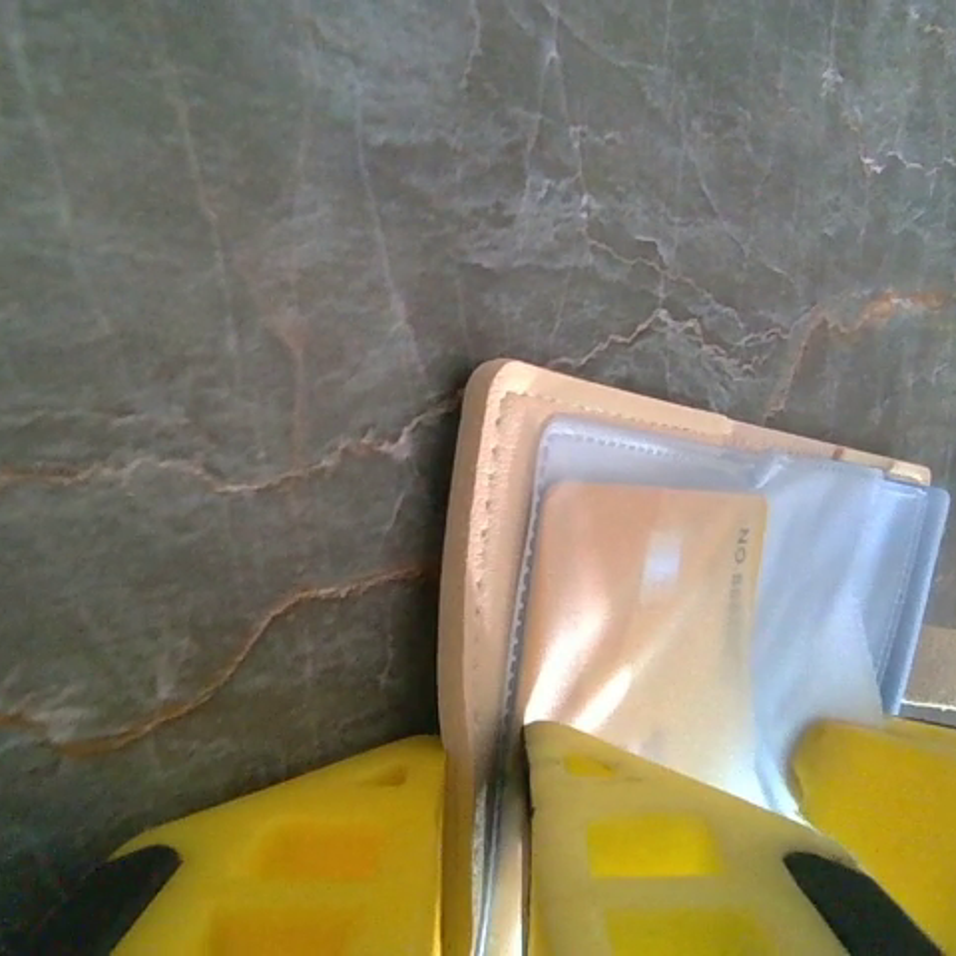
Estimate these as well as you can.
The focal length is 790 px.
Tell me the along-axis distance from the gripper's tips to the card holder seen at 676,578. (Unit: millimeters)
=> 33 millimeters
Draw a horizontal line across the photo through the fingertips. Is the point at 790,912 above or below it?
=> below
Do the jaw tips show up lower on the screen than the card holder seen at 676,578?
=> yes
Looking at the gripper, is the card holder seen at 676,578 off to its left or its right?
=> right
